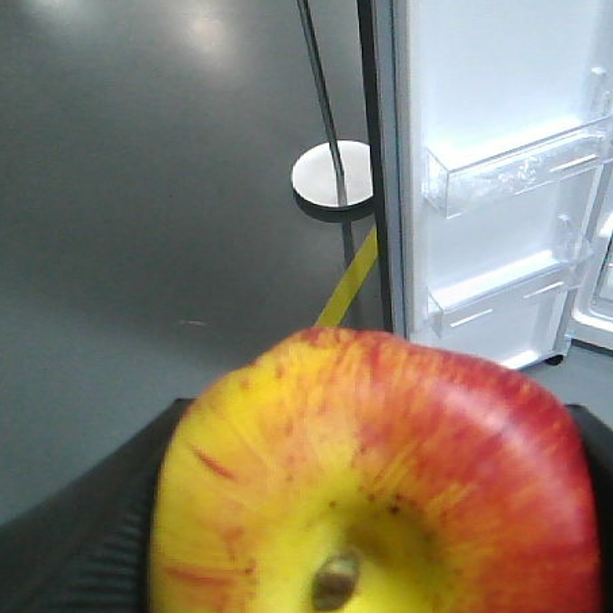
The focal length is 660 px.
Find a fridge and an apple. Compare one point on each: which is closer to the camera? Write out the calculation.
Fridge: pixel (596, 146), depth ≈ 87.3 cm
Apple: pixel (365, 480), depth ≈ 8.9 cm
Depths: 8.9 < 87.3
Closer: apple
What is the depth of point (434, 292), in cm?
105.8
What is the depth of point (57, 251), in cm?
180.6
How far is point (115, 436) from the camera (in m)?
1.43
